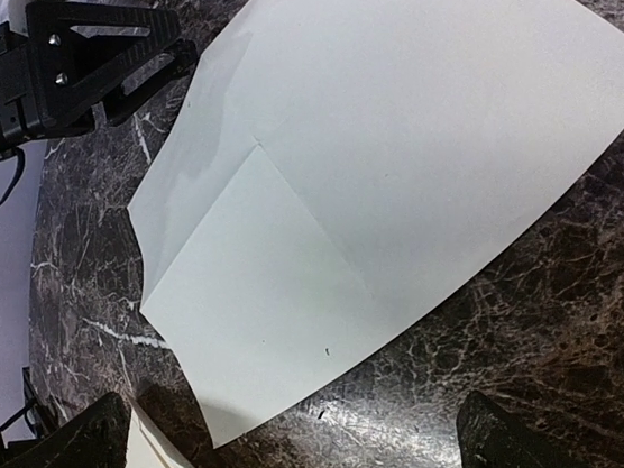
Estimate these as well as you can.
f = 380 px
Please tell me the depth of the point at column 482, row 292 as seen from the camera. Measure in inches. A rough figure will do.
around 5 inches

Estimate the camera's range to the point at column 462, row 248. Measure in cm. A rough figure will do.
around 12 centimetres

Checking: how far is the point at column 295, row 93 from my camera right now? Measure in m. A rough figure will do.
around 0.17 metres

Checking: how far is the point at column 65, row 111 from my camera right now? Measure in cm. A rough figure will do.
around 15 centimetres

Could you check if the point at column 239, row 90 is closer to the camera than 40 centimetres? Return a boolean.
true

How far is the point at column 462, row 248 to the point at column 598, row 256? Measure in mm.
around 45 millimetres

